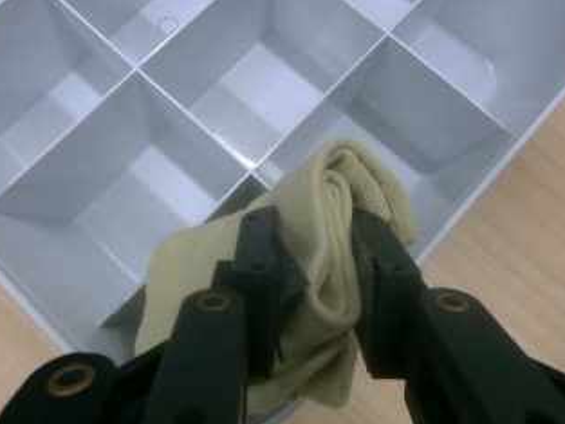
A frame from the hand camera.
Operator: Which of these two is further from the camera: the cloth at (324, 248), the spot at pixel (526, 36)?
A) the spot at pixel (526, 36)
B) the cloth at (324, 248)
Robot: A
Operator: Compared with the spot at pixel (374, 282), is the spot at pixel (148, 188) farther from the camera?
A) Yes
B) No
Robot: A
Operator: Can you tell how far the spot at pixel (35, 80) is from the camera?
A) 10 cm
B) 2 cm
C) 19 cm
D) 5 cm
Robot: C
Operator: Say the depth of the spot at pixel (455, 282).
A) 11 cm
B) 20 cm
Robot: B
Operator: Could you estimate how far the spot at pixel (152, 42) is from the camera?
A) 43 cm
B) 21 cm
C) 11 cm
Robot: B
